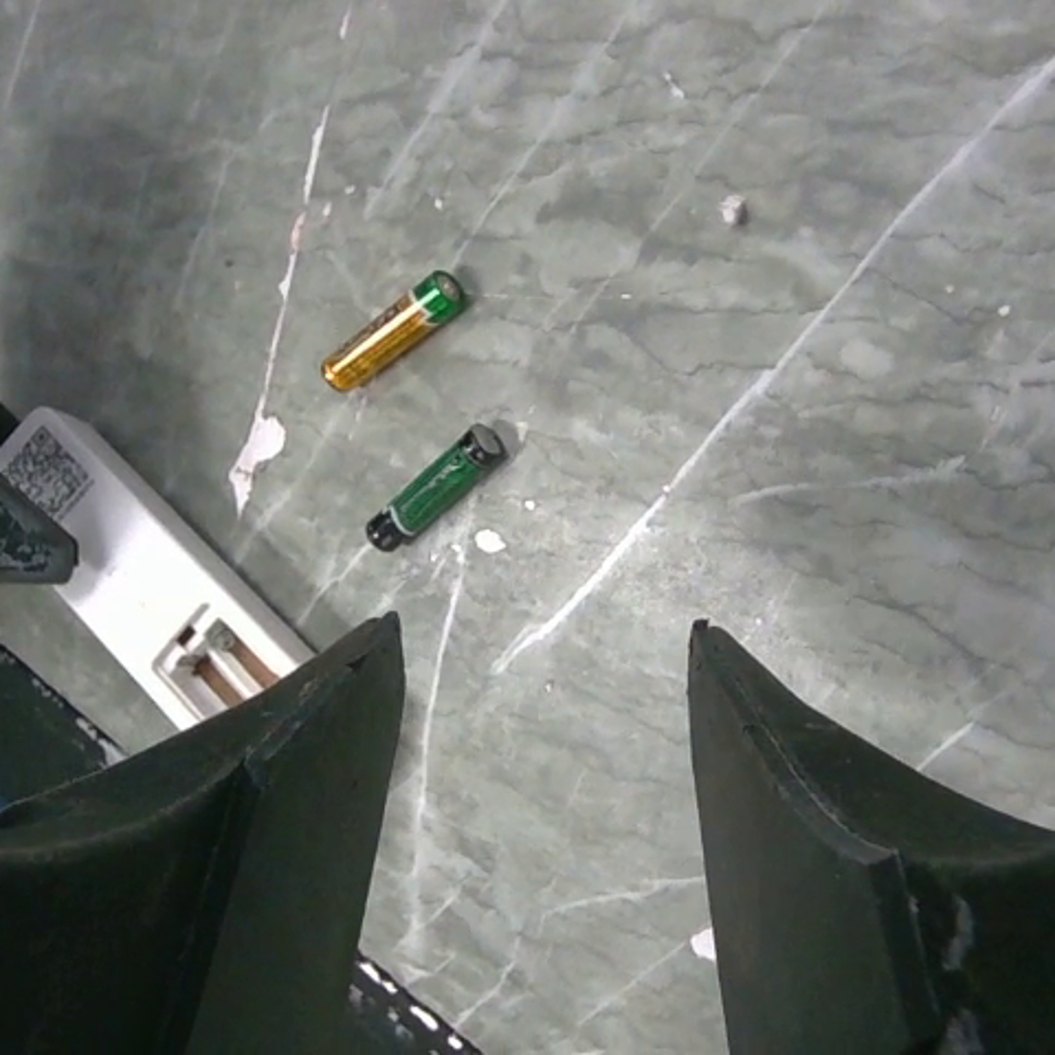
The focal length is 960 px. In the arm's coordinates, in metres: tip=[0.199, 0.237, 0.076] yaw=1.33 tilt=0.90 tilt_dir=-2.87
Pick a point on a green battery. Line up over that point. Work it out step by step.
Green battery: pixel (467, 462)
Going straight down, the gripper lands at: (714, 578)
Error right in the image ≈ -0.058 m
Error up in the image ≈ 0.024 m
Image right, in the arm's axes = (cos(yaw), sin(yaw)) = (cos(1.33), sin(1.33)) = (0.238, 0.971)
Image up, in the arm's axes = (-sin(yaw), cos(yaw)) = (-0.971, 0.238)
Move = error right × image right + error up × image up = -0.058 × (0.238, 0.971) + 0.024 × (-0.971, 0.238) = (-0.037, -0.051) m
New position = tip + move = (0.199, 0.237) + (-0.037, -0.051) = (0.162, 0.186) m
Distance to move = √((-0.037)² + (-0.051)²) = 0.063 m
Lined up before the move (within 0.02 m)? 0.063 ≥ 0.02, so no
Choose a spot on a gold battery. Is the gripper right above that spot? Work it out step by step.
Gold battery: pixel (434, 302)
Going straight down, the gripper lands at: (714, 578)
Error right in the image ≈ -0.066 m
Error up in the image ≈ 0.061 m
Image right, in the arm's axes = (cos(yaw), sin(yaw)) = (cos(1.33), sin(1.33)) = (0.238, 0.971)
Image up, in the arm's axes = (-sin(yaw), cos(yaw)) = (-0.971, 0.238)
Move = error right × image right + error up × image up = -0.066 × (0.238, 0.971) + 0.061 × (-0.971, 0.238) = (-0.075, -0.050) m
New position = tip + move = (0.199, 0.237) + (-0.075, -0.050) = (0.124, 0.187) m
Distance to move = √((-0.075)² + (-0.050)²) = 0.090 m
Lined up (within 0.02 m)? 0.090 ≥ 0.02, so no
